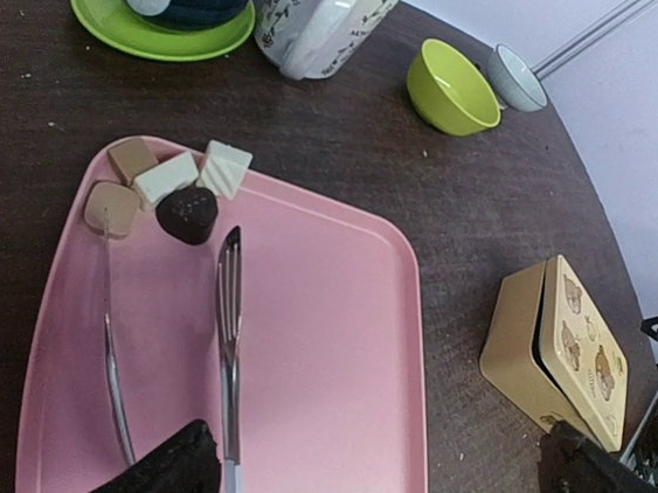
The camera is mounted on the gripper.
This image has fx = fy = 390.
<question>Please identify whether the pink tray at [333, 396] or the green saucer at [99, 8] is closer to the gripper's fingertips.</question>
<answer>the pink tray</answer>
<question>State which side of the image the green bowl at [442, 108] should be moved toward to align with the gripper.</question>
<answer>left</answer>
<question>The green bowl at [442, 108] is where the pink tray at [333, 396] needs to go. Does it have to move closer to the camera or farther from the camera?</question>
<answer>farther</answer>
